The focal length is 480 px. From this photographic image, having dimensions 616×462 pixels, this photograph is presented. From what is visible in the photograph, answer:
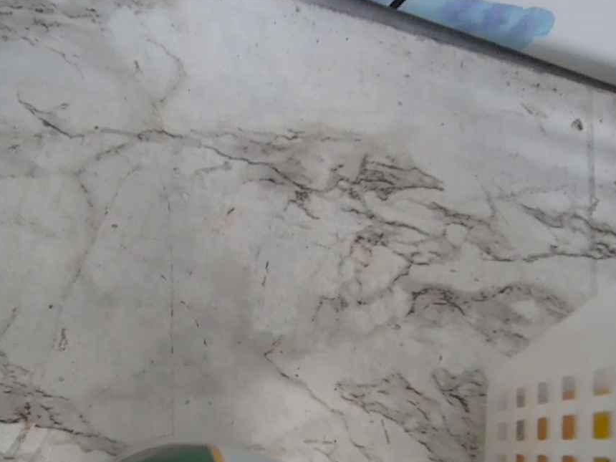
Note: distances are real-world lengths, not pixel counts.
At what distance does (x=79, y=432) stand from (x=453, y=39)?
0.809 feet

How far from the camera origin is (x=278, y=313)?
190 millimetres

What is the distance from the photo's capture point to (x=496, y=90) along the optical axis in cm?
26.1

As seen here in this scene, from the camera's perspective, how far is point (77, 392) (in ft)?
0.510

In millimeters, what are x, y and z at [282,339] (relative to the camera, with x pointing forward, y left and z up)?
(187, 11, -40)

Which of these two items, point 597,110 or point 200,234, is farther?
point 597,110

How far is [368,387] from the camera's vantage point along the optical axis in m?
0.192

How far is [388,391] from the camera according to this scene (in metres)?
0.194

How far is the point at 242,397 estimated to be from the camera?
0.572 feet

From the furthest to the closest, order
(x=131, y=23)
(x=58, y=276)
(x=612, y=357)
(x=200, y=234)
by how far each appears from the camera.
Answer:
1. (x=131, y=23)
2. (x=200, y=234)
3. (x=58, y=276)
4. (x=612, y=357)

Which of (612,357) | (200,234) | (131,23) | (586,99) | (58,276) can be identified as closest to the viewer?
(612,357)

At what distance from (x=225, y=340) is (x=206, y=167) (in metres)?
0.068

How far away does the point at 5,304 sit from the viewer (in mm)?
157

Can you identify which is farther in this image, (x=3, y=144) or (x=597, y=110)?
(x=597, y=110)

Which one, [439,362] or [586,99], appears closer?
[439,362]

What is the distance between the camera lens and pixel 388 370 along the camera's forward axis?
0.197 m

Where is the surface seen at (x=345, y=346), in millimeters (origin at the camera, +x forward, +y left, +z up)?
(194, -14, -44)

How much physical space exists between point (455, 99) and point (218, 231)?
12.9cm

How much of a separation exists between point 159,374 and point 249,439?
0.133ft

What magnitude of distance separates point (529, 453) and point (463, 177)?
11.6cm

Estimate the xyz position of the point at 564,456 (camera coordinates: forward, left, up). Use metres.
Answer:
(0.148, -0.073, -0.062)

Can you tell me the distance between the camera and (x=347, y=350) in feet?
0.636

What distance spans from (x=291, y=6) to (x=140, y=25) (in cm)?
7.0
